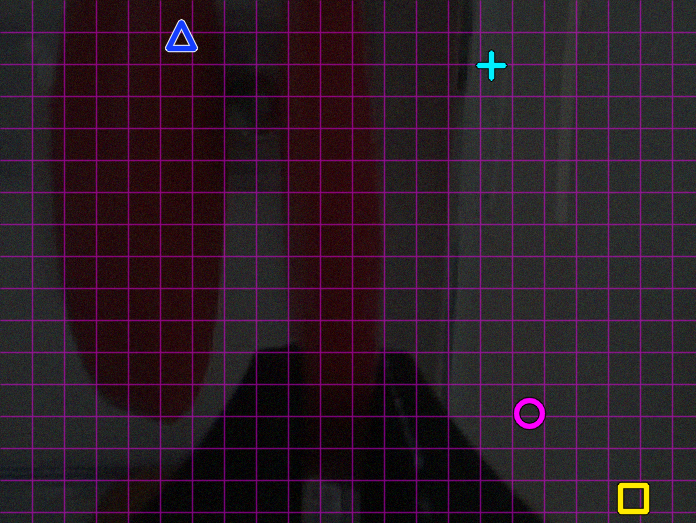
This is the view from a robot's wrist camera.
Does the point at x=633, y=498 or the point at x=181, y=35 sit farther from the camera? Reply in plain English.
Of the point at x=633, y=498 and the point at x=181, y=35, the one farther from the camera is the point at x=633, y=498.
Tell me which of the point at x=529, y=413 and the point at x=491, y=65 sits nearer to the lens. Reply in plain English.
Between the point at x=529, y=413 and the point at x=491, y=65, the lens is nearest to the point at x=491, y=65.
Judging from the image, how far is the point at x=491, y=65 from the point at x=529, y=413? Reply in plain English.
A string stretched from the point at x=491, y=65 to the point at x=529, y=413 would measure 90 mm.
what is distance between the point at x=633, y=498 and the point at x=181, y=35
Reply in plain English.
The estimated distance from the point at x=181, y=35 to the point at x=633, y=498 is 173 mm.
